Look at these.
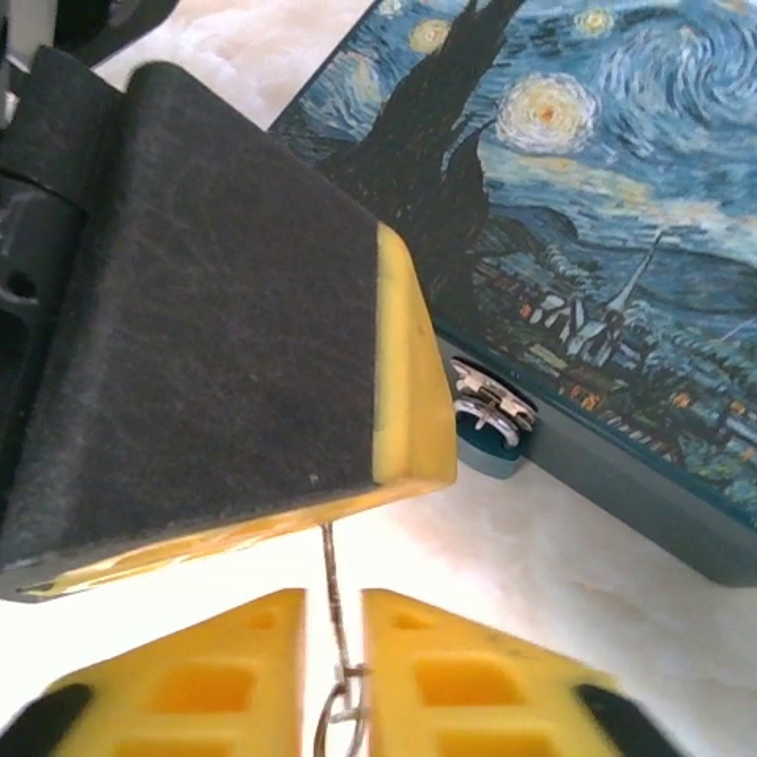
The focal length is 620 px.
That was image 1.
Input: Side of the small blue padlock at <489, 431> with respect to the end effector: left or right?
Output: Right
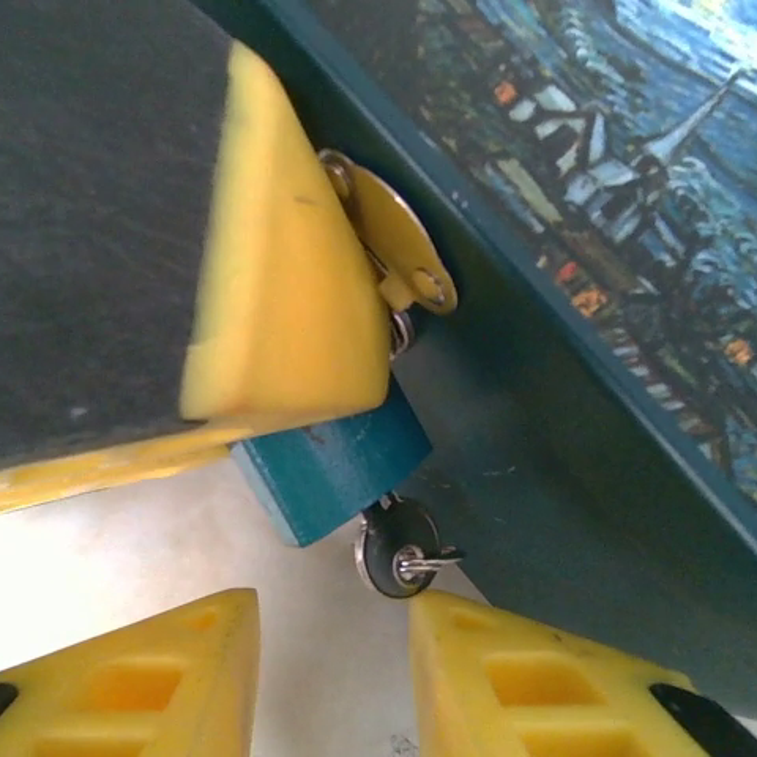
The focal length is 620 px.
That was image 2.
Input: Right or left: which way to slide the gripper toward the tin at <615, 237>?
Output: Right
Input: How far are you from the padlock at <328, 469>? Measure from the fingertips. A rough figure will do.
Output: Around 3 centimeters
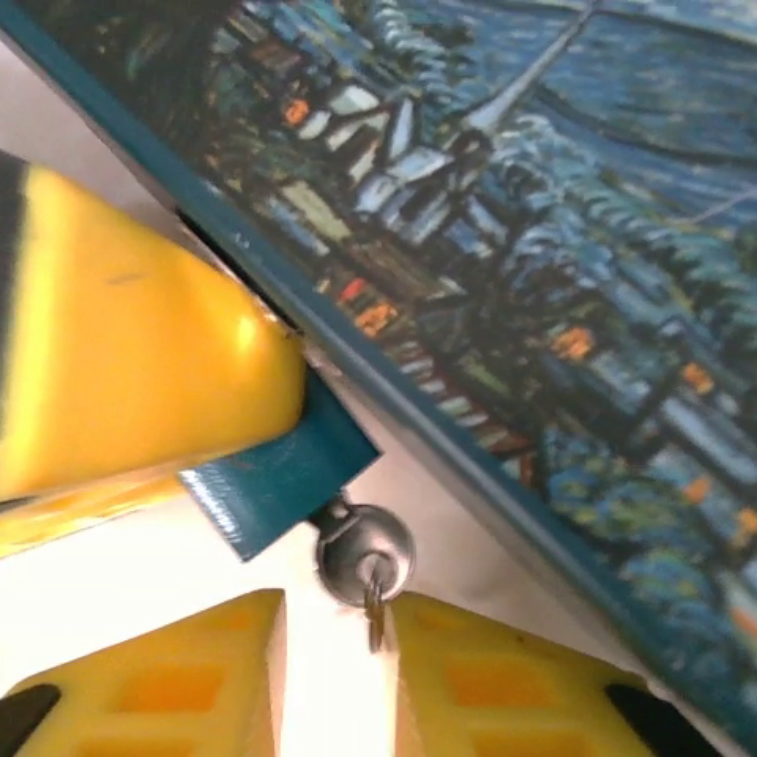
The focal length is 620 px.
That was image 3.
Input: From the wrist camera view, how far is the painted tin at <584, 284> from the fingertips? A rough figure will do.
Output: Around 6 centimeters
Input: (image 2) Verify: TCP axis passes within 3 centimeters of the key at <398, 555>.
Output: Yes
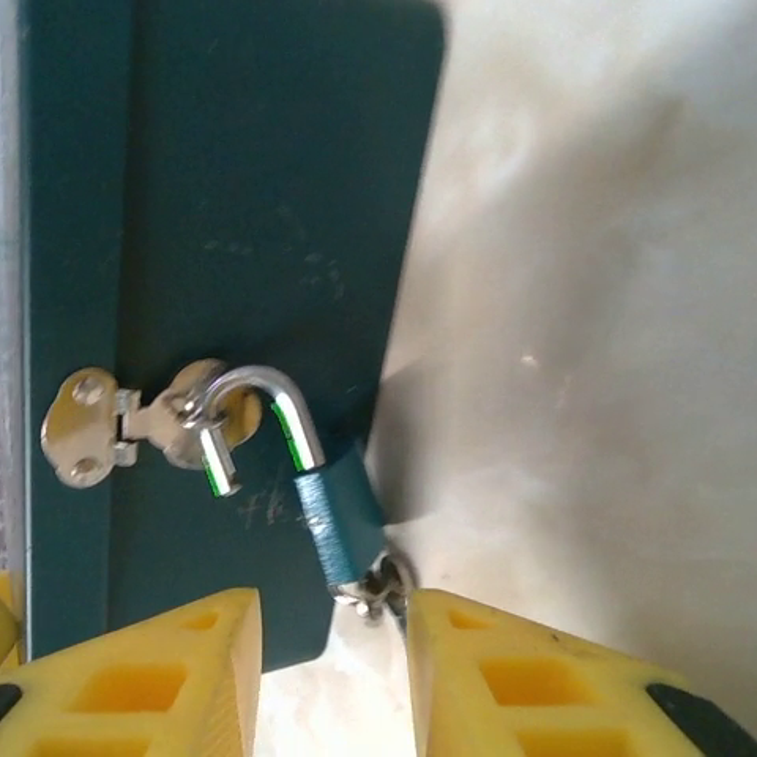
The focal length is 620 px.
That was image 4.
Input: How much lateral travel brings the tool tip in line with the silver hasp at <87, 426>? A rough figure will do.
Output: 4 centimeters to the left
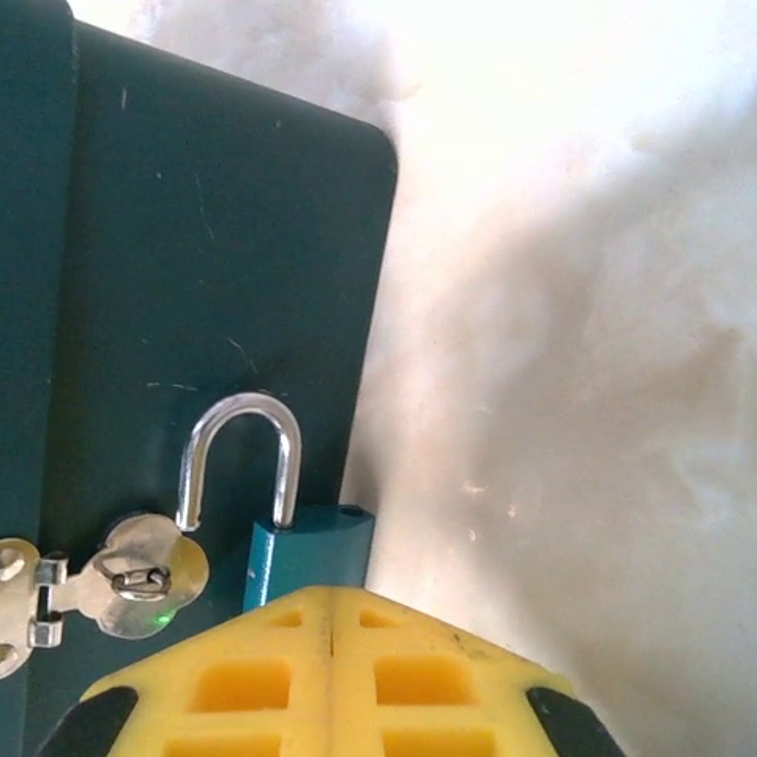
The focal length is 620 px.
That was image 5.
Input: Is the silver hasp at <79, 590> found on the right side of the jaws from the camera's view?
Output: No
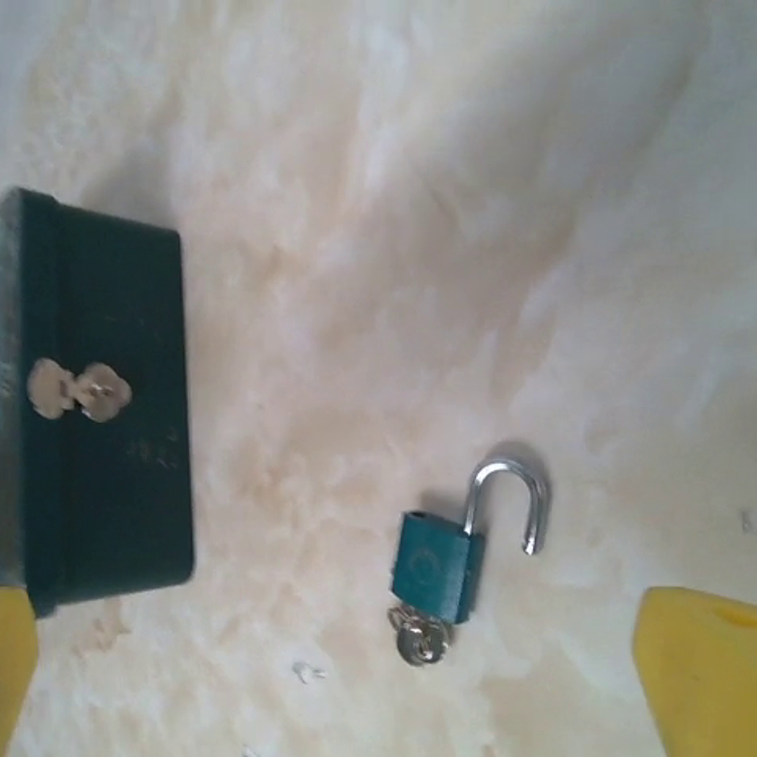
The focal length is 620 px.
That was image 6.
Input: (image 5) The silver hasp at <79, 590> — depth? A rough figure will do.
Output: Around 10 centimeters
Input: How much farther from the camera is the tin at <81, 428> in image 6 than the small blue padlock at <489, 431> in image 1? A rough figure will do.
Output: 7 centimeters
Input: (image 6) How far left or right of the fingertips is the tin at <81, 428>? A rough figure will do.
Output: 10 centimeters to the left
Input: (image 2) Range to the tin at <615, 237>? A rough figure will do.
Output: Around 7 centimeters
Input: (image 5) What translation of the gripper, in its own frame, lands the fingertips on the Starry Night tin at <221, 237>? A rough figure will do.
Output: 2 centimeters to the left, then 5 centimeters up, then 3 centimeters forward
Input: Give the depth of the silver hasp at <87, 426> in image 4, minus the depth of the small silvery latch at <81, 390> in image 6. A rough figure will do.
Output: -14 centimeters
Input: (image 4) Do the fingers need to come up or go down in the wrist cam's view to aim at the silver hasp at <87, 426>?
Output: Up
